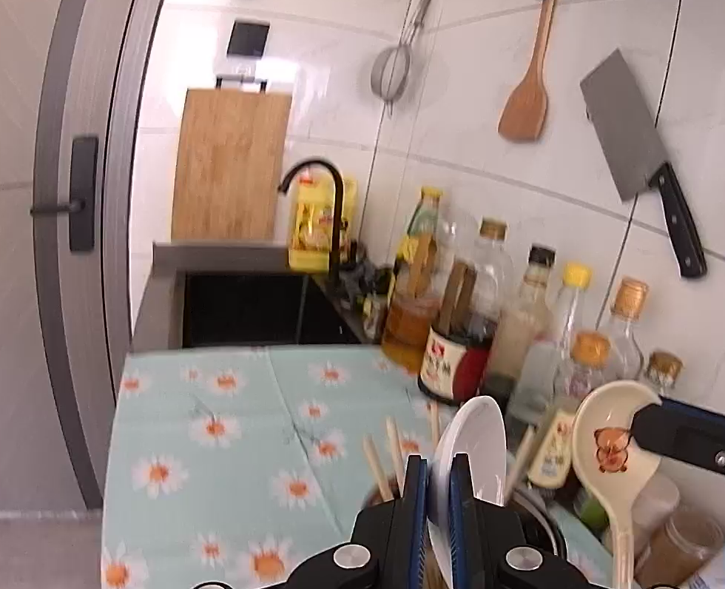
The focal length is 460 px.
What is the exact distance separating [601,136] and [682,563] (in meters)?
0.473

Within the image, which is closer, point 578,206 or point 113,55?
point 578,206

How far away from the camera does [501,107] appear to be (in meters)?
0.667

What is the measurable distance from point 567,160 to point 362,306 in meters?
0.499

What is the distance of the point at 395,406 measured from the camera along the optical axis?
59.8 cm

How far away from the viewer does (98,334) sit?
1.065 m

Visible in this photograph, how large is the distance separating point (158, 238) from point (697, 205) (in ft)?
3.503

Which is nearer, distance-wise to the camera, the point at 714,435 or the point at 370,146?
the point at 714,435

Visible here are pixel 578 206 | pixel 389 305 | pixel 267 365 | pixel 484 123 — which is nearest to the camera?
pixel 578 206

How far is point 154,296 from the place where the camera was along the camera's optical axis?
0.850 metres

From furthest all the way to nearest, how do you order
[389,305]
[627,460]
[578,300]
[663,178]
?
[389,305]
[578,300]
[663,178]
[627,460]

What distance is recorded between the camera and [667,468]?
368 mm

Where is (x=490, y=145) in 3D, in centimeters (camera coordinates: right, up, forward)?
(19.7, 24.7, 69.6)

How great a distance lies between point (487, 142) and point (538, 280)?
0.297 metres

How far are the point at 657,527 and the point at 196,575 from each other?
1.359ft

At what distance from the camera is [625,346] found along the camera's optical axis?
397mm

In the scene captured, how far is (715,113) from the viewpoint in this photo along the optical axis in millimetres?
332

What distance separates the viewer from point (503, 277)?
0.568 meters

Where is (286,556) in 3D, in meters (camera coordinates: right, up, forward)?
(-0.073, -0.219, 0.341)

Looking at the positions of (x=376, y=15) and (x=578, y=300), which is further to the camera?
(x=376, y=15)

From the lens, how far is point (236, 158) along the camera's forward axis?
1.015 metres

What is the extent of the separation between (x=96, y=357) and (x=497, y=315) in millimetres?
1042

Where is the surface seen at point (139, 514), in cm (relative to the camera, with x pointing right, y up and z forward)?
(-21.7, -19.1, 35.3)
